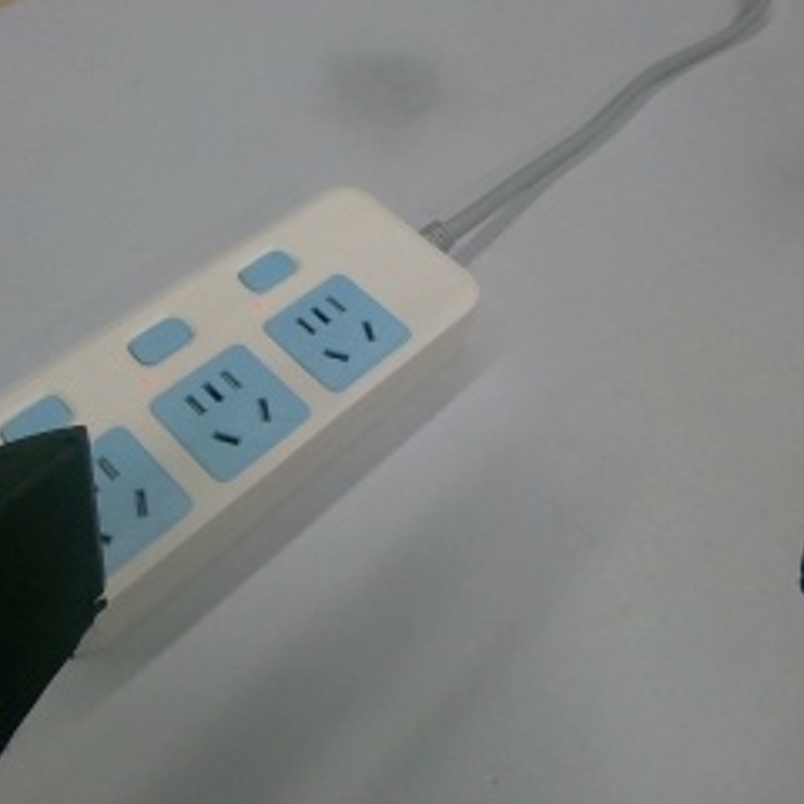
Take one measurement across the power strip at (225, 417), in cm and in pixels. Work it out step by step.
Physical size ≈ 7.3 cm
Endpoints: (138, 309), (286, 491)
Size in the image = √((286 - 138)² + (491 - 309)²) = 235 px
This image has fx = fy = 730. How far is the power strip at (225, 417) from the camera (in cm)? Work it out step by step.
Distance = focal length · physical size / size in the image = 730 · 7.3 / 235 = 22.7 cm
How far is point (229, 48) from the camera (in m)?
0.34
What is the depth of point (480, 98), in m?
0.34
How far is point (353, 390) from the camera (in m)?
0.22
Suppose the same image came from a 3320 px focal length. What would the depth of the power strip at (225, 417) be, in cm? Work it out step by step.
Distance = focal length · physical size / size in the image = 3320 · 7.3 / 235 = 103.1 cm
